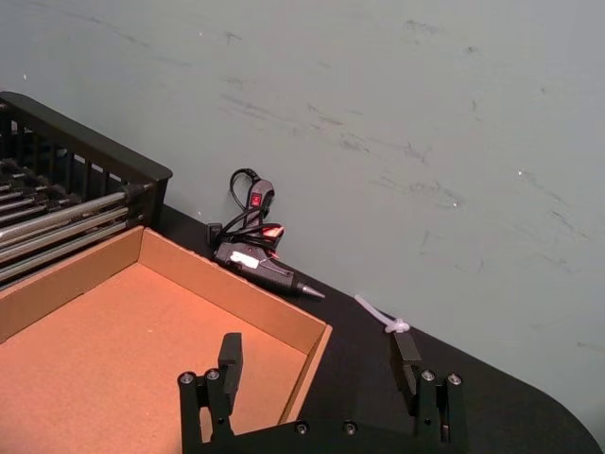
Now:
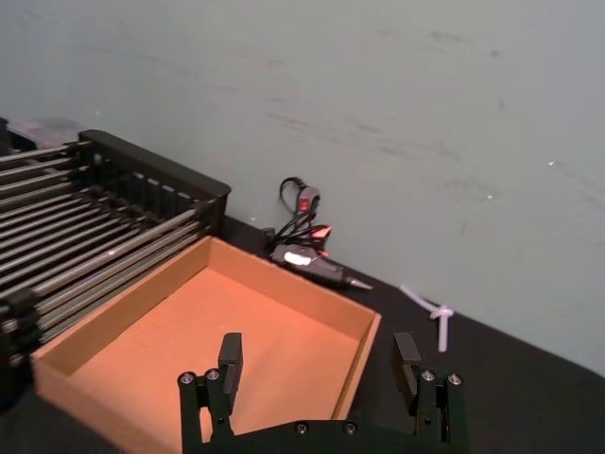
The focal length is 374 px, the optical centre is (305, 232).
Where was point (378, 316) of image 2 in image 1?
[329, 327]
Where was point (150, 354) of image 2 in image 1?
[47, 364]
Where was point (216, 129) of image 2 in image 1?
[163, 108]
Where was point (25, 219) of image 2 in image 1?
out of view
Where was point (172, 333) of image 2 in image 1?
[81, 339]
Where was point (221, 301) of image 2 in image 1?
[150, 302]
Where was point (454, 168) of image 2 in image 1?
[419, 172]
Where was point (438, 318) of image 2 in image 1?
[393, 332]
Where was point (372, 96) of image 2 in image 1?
[339, 86]
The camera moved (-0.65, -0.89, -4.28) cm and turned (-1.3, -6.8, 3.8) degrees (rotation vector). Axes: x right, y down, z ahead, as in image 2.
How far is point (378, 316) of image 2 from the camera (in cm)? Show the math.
Match in image 1: (329, 327)
Lens distortion: small
Without the rotation = (329, 327) rotated by (1.3, 6.8, -3.8) degrees = (380, 316)
Parallax in x = 380 - 378 = 2 px, too small to triangulate
Depth: about 35.5 cm
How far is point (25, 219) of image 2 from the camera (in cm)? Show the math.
Match in image 1: out of view, so can't triangulate
Depth: about 40.4 cm
